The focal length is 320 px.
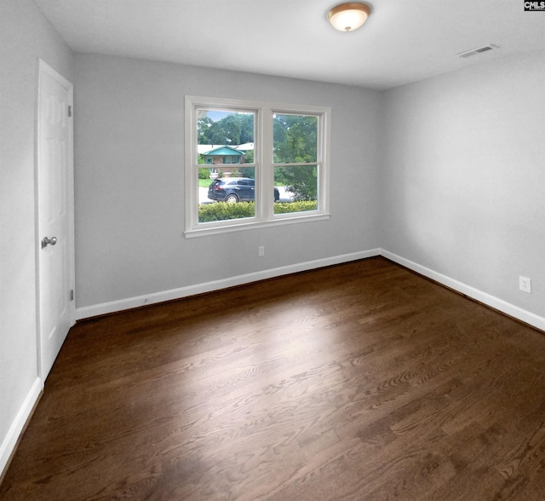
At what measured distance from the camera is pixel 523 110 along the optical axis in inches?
113

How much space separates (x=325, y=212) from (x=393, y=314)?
177cm

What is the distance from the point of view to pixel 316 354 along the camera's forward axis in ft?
8.26

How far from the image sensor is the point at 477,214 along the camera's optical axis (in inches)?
134

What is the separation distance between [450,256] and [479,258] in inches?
14.9

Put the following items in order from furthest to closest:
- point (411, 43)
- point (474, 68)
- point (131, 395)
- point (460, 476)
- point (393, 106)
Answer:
point (393, 106) → point (474, 68) → point (411, 43) → point (131, 395) → point (460, 476)

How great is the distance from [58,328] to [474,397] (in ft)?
9.98

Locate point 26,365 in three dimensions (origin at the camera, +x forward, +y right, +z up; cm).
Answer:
(187, -144, -67)

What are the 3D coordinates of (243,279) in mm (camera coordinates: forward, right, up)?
(3943, -353, -363)

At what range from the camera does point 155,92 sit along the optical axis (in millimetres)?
3098

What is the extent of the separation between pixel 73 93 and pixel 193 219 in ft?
5.06

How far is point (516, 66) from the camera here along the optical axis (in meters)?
2.87

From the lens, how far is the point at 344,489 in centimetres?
146

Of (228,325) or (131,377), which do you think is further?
(228,325)

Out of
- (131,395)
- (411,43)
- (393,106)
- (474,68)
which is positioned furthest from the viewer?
(393,106)

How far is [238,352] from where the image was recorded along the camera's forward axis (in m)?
2.55

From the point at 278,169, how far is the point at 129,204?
180 centimetres

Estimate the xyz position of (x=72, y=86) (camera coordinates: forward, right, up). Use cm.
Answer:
(273, -171, 141)

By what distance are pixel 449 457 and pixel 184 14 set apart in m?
3.06

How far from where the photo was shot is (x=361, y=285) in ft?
12.8

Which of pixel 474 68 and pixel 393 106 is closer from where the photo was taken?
pixel 474 68

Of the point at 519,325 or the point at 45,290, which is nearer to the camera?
the point at 45,290

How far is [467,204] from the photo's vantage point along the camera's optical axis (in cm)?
353
